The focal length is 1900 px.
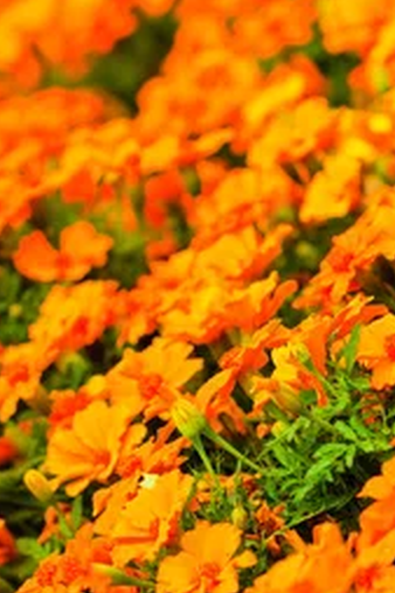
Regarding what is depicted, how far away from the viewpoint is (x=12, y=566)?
3.30 m

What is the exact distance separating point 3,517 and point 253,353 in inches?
28.1

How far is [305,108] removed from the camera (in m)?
3.70

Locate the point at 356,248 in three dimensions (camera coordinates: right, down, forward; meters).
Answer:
(0.26, -0.08, 3.11)

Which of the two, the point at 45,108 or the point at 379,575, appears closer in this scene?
the point at 379,575

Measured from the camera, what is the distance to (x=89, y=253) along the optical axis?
12.3 feet

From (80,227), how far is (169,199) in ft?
0.76

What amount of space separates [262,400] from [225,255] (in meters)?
0.54

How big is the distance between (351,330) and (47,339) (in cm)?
75

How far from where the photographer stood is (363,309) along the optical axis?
9.64 feet

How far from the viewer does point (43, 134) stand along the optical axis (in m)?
4.32

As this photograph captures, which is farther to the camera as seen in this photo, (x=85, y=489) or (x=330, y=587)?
(x=85, y=489)

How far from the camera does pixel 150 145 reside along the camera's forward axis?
3.96 m

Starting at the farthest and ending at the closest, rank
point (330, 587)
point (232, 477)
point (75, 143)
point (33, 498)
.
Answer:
point (75, 143) > point (33, 498) > point (232, 477) > point (330, 587)

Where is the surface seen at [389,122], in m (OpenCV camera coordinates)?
(0.36, -0.33, 3.57)

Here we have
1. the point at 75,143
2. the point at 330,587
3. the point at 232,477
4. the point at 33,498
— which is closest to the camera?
the point at 330,587

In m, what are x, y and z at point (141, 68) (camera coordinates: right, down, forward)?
(-0.14, -0.57, 4.85)

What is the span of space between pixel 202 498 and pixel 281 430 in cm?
17

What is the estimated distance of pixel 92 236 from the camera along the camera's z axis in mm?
3780

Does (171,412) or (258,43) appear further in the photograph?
(258,43)

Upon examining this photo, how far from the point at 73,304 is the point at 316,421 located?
830 millimetres

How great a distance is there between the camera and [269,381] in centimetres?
282

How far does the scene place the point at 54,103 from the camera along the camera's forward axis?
4571 mm
